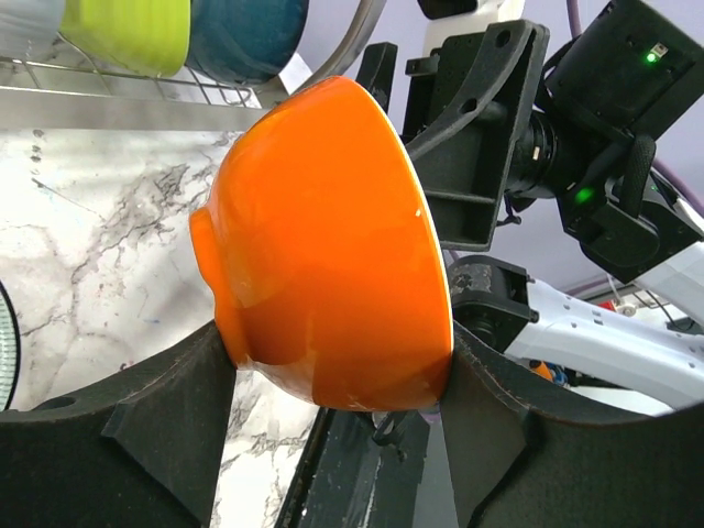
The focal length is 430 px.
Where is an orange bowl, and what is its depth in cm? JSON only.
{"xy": [316, 244], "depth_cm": 10.7}
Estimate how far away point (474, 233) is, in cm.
20.5
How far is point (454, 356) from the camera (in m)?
0.111
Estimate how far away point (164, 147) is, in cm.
33.2
